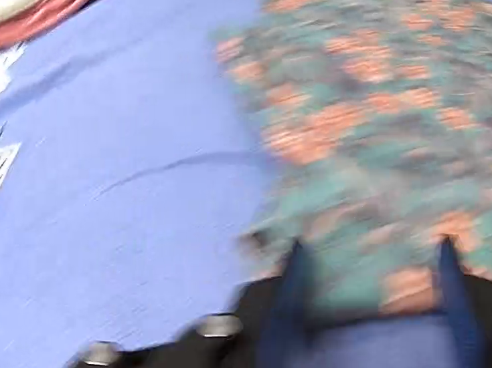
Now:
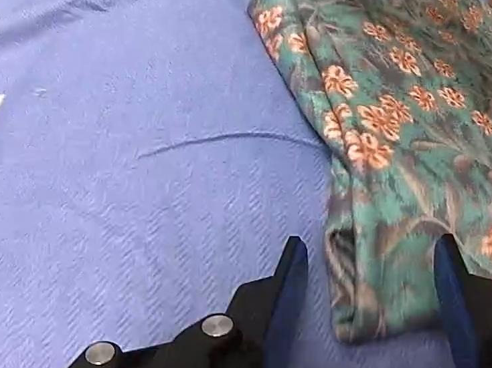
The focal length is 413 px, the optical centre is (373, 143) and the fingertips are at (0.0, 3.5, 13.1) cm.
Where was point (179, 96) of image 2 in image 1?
[150, 130]
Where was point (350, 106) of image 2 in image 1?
[294, 118]
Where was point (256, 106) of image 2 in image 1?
[210, 130]
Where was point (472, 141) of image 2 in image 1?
[434, 138]
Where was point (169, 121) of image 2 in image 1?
[140, 153]
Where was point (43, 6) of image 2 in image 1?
[51, 66]
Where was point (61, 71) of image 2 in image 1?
[61, 119]
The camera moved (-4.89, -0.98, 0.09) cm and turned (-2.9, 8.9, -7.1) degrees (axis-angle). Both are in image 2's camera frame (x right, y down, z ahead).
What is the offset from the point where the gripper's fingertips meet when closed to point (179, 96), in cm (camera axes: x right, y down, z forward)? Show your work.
Match in image 1: (150, 130)
Lens distortion: too large to triangulate
Depth ≈ 15.5 cm
Right of the camera ≈ -8.0 cm
Down from the camera ≈ -1.9 cm
From the fingertips = (right, down, depth) - fingertips = (-8.0, -1.9, 15.5) - (0.0, 3.5, 13.1) = (-8.0, -5.4, 2.4) cm
Between the fingers? no
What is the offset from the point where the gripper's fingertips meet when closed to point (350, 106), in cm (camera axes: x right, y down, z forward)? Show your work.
Match in image 1: (294, 118)
Lens distortion: small
Corrected for the turn = (294, 118) rotated by (2.9, -8.9, 7.1) degrees = (230, 81)
Parallax in x = 230 - 350 = -120 px
Pixels from centre = 230 - 373 = -143 px
Depth = (focal length · move right - pixels from centre · move ahead) / parallax = (413 · (-4.89) - (-143) · 0.09) / (-120) = (-2019.57 - (-12.87)) / (-120) = -2006.7 / (-120) = 16.7 cm
Right of the camera = (x - centre x) · depth / focal length = (350 - 373) · 16.7 / 413 = -0.9 cm
Down from the camera = (y - centre y) · depth / focal length = (106 - 143) · 16.7 / 413 = -1.5 cm
From the fingertips = (right, down, depth) - fingertips = (-0.9, -1.5, 16.7) - (0.0, 3.5, 13.1) = (-0.9, -5.0, 3.6) cm
Between the fingers? no
